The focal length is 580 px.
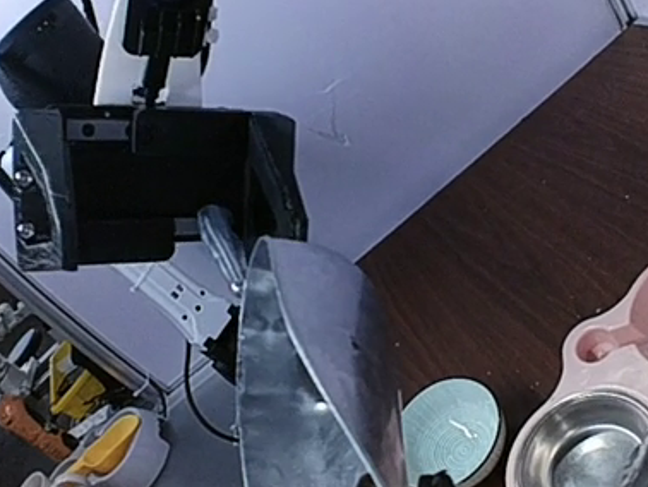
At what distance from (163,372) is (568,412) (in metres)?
0.683

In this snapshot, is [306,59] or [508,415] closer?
[508,415]

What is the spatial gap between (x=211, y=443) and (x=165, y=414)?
161 millimetres

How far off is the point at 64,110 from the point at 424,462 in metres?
0.417

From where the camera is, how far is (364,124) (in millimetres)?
832

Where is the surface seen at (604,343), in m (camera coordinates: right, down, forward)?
(0.235, 0.090, 0.450)

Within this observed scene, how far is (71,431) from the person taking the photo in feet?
3.314

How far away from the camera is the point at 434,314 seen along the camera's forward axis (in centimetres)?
67.7

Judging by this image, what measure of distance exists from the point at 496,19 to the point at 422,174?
10.44 inches

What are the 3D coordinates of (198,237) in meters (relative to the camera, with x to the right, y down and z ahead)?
(-0.060, -0.002, 0.276)

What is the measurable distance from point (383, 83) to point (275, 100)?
6.26 inches

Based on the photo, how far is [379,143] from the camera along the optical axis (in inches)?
33.34

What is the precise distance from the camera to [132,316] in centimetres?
87.4

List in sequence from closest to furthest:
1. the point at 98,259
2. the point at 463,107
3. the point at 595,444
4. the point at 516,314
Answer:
the point at 98,259, the point at 595,444, the point at 516,314, the point at 463,107

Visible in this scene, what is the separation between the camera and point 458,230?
29.63 inches

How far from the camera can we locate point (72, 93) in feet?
0.935

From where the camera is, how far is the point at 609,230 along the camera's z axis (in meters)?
0.574

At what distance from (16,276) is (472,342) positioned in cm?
65.4

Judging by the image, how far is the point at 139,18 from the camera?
0.220m

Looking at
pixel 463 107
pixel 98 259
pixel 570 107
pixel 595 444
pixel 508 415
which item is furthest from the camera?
pixel 463 107

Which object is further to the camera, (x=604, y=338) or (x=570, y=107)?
(x=570, y=107)

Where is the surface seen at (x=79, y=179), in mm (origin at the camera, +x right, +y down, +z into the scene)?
(-110, -26, 245)

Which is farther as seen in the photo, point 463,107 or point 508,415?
point 463,107
